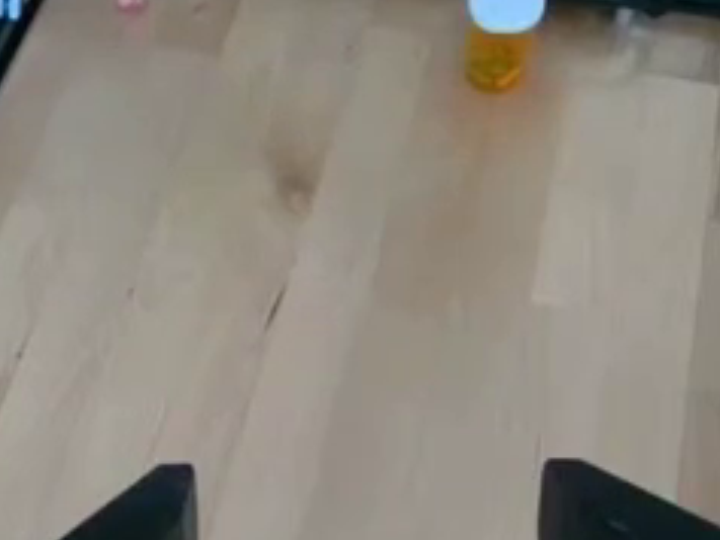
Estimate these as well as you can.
[request] Which of these is closer to the viewer: pixel x=399, y=362 or pixel x=141, y=25?
(a) pixel x=399, y=362
(b) pixel x=141, y=25
[reply] (a)
[request] Which of these is closer to the viewer: pixel x=4, y=31 or pixel x=669, y=453?
(a) pixel x=669, y=453
(b) pixel x=4, y=31
[reply] (a)
[request] What's the z-distance of pixel x=92, y=7 from the camera?
(a) 395 millimeters
(b) 2268 millimeters
(c) 707 millimeters
(d) 1266 millimeters
[reply] (c)
[request] Tell me the distance between pixel x=596, y=119 and pixel x=92, y=7.
(a) 364 millimeters
(b) 213 millimeters
[reply] (a)
[request] What depth does the camera see pixel x=399, y=147 at?
(a) 1149 millimeters
(b) 646 millimeters
[reply] (b)
[request] What distance separates pixel x=596, y=119 from the camera?
(a) 1586 millimeters
(b) 657 millimeters
(c) 1021 millimeters
[reply] (b)
[request] How far do you reckon pixel x=399, y=147 is from pixel x=4, y=31?
(a) 451 millimeters
(b) 297 millimeters
[reply] (b)
